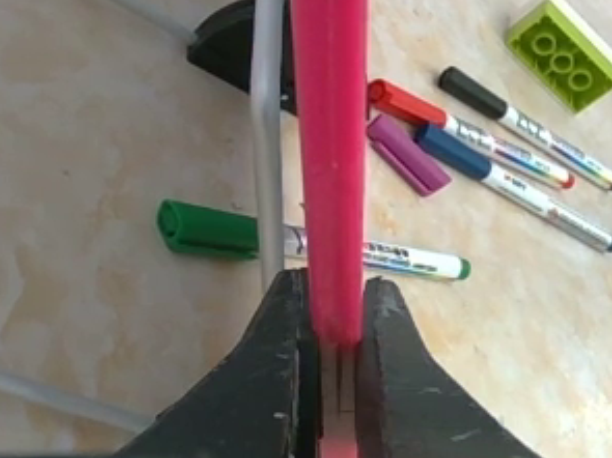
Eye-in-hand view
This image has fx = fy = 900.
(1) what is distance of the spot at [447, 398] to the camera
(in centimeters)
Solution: 9.8 cm
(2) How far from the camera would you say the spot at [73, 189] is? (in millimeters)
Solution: 264 mm
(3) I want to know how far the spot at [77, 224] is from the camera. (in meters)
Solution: 0.259 m
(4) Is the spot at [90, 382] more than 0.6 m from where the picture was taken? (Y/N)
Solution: N
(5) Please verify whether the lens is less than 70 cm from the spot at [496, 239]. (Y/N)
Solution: Y
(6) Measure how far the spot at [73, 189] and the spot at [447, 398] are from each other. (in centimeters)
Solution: 18.8 cm
